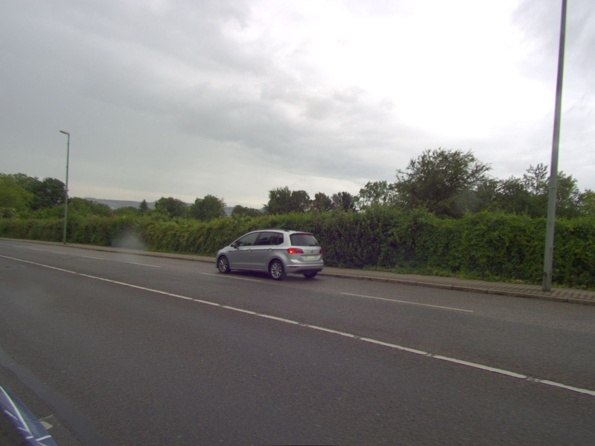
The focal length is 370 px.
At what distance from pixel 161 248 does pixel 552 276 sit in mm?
23042

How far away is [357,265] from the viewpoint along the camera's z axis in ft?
49.1

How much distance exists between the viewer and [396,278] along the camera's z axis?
40.0 feet

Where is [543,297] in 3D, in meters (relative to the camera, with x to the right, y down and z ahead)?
(6.02, 1.78, 8.91)

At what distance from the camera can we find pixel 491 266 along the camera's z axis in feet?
38.6

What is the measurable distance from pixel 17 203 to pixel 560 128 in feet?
288

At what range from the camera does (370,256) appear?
14.8m

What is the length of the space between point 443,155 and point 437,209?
109 inches

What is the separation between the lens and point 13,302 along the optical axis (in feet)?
25.6

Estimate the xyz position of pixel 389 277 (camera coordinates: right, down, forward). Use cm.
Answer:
(315, 180, 1252)

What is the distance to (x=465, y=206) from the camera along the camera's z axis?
15.1m

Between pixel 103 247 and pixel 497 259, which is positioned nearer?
pixel 497 259

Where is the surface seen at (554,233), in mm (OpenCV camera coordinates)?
(6631, 268, 9389)

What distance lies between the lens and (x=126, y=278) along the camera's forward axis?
11.3m

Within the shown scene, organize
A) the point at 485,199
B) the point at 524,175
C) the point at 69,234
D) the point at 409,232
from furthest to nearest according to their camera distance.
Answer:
the point at 524,175 → the point at 69,234 → the point at 485,199 → the point at 409,232

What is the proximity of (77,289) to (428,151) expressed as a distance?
53.6 ft

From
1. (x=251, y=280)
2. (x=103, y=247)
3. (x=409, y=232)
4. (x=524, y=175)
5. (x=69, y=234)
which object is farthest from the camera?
(x=524, y=175)

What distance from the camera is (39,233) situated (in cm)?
4432

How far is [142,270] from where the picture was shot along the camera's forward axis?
14518mm

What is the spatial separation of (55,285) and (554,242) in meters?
13.1

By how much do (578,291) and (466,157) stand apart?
9.01 meters

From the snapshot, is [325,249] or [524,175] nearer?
[325,249]

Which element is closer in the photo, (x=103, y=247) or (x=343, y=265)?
(x=343, y=265)
